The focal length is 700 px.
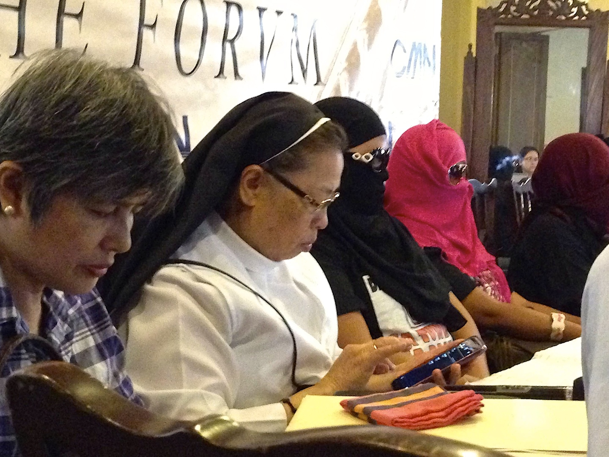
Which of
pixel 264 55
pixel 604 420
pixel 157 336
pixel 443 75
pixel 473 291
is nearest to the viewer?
pixel 604 420

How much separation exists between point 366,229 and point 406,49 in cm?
121

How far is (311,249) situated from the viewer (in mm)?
1946

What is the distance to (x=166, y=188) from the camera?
0.88 meters

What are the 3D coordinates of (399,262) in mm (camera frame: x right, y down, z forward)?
(276, 100, 2041)

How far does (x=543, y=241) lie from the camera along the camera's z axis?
8.81ft

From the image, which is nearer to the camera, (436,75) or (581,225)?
(581,225)

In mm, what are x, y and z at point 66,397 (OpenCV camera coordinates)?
(-133, 95, 391)

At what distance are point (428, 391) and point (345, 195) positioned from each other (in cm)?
91

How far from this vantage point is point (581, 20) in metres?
4.04

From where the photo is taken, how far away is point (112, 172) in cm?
82

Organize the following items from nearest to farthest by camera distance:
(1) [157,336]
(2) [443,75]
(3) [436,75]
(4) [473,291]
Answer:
(1) [157,336] < (4) [473,291] < (3) [436,75] < (2) [443,75]

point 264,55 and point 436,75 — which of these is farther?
point 436,75

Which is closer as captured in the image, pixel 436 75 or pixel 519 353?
pixel 519 353

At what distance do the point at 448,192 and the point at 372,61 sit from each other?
0.57 meters

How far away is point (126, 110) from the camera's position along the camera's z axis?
2.68 ft

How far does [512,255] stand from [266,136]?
174cm

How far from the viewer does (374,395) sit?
1143 millimetres

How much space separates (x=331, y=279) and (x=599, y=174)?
147cm

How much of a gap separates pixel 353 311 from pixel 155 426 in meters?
1.45

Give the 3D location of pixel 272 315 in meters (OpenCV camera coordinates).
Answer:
(-0.06, 0.16, 1.32)

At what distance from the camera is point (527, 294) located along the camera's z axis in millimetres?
2713

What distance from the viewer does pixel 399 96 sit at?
9.63 feet
